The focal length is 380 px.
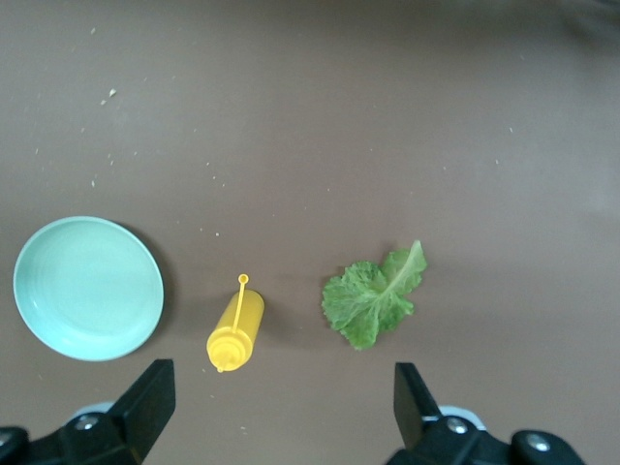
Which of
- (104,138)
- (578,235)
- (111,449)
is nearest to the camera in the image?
(111,449)

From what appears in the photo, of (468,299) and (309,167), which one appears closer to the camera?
(309,167)

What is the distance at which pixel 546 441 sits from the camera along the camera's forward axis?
9.3 cm

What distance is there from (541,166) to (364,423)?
451 millimetres

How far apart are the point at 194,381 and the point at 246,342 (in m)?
0.21

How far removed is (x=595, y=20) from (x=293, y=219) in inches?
18.80

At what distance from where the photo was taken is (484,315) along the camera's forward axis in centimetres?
54.3

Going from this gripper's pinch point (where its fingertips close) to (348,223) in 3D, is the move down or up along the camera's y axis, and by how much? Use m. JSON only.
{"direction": "up", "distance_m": 0.075}

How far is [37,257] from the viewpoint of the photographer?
500 millimetres

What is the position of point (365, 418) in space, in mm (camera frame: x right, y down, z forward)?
(80, 277, 562)

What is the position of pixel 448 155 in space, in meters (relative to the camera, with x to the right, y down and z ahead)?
(0.185, -0.107, 0.509)

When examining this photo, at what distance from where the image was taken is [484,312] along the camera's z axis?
1.779 ft

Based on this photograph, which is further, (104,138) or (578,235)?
(578,235)

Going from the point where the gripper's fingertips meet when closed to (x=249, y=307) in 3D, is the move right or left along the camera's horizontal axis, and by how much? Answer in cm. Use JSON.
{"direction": "left", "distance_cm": 6.9}

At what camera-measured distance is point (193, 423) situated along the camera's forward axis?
1.826 feet

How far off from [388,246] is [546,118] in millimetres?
275

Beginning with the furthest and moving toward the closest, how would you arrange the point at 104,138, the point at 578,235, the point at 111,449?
the point at 578,235 > the point at 104,138 > the point at 111,449

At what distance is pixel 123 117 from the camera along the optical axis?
19.31 inches

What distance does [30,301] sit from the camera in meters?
0.51

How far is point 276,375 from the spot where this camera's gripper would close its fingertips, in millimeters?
414

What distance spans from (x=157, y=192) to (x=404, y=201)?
0.34 m

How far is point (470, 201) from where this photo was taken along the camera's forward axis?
51.9 cm

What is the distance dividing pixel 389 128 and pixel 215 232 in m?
0.28

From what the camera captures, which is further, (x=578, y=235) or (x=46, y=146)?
(x=578, y=235)

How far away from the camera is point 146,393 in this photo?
0.407 feet

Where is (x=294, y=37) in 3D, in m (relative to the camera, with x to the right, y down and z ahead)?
(-0.024, -0.255, 0.482)

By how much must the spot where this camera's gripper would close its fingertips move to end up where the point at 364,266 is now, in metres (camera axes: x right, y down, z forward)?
(0.084, -0.014, 0.360)
